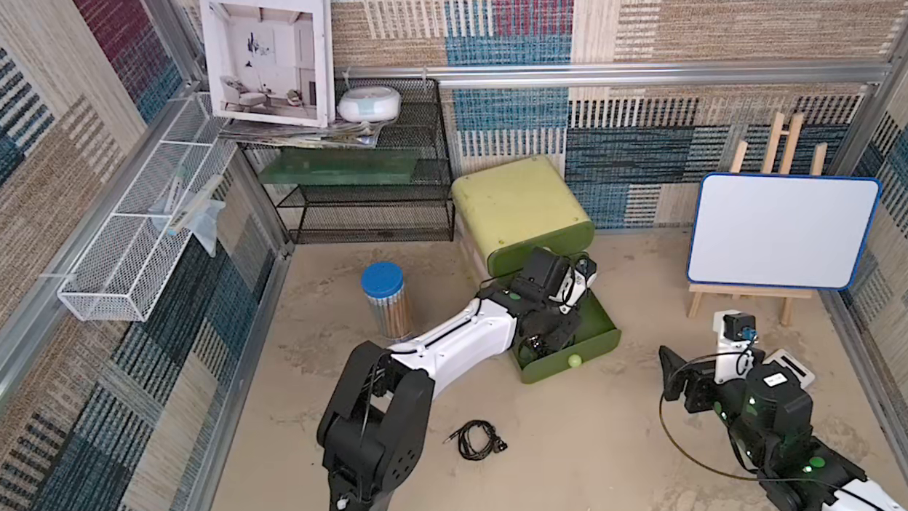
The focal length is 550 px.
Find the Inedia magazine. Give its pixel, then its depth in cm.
(263, 74), 82.3 cm
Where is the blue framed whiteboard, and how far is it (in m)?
(748, 229), 0.980 m
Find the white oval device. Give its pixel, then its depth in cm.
(362, 103), 88.2 cm
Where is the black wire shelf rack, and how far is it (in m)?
(385, 191), 1.171 m
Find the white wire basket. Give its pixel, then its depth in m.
(122, 270), 0.720 m
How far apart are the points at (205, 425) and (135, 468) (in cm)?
16.4
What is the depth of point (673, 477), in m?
0.889
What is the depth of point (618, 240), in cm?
126.4
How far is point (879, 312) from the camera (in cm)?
104.4
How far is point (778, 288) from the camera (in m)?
1.013
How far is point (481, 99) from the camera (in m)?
1.018
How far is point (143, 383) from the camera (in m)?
0.822
